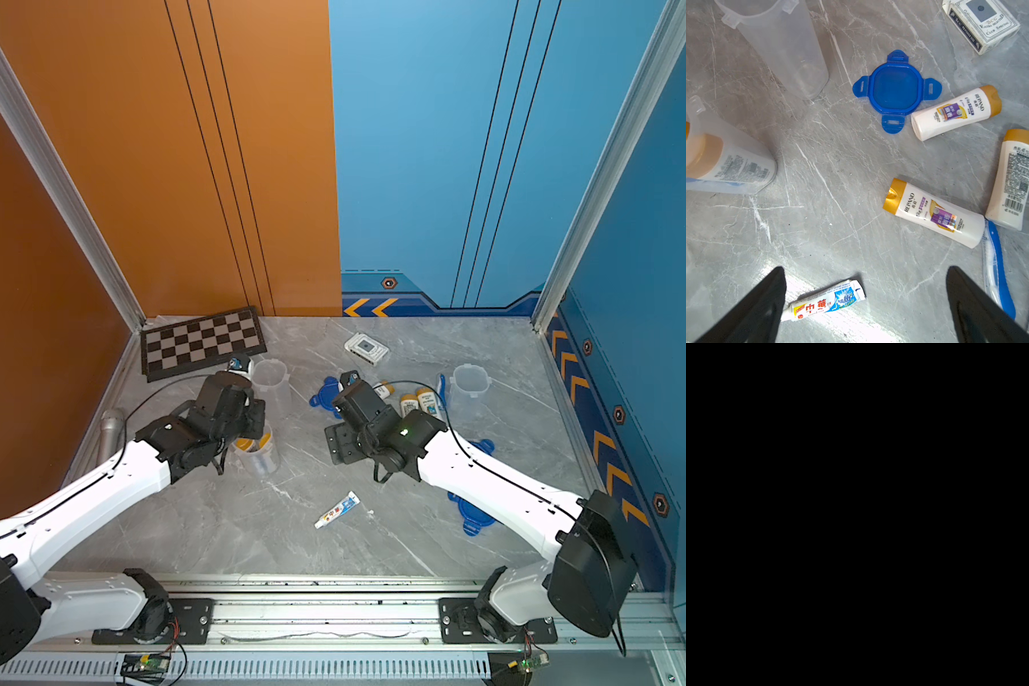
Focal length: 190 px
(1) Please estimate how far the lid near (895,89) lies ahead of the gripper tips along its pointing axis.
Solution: 250 mm or so.
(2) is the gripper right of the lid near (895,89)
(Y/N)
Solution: N.
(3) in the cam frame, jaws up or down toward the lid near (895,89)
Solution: Go up.
